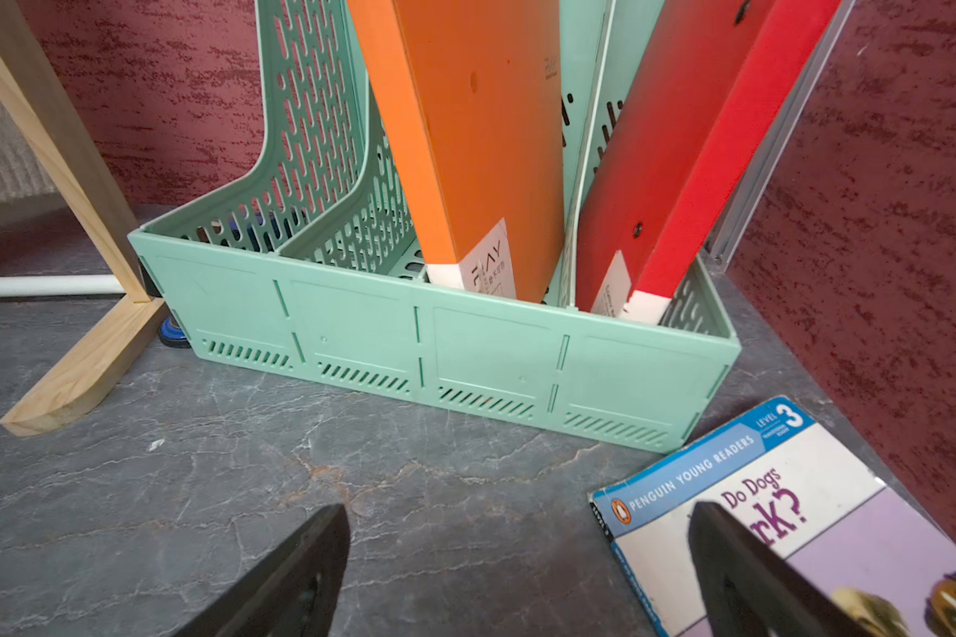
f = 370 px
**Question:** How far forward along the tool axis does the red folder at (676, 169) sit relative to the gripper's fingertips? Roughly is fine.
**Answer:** 11 centimeters forward.

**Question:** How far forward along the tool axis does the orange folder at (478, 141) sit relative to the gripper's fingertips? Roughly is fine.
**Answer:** 14 centimeters forward.

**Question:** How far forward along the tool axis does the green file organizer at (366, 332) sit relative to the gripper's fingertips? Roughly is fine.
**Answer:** 12 centimeters forward.

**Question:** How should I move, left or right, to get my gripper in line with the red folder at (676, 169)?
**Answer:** Confirmed: right.

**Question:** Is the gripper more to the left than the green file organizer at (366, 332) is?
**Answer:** no

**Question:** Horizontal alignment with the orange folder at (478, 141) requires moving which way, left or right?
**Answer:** For the orange folder at (478, 141), it's left.

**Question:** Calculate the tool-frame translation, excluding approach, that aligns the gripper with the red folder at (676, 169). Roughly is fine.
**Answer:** It's 7 centimeters right and 7 centimeters up in the gripper's frame.

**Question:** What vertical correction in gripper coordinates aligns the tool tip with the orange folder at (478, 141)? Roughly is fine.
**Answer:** Go 8 centimeters up.

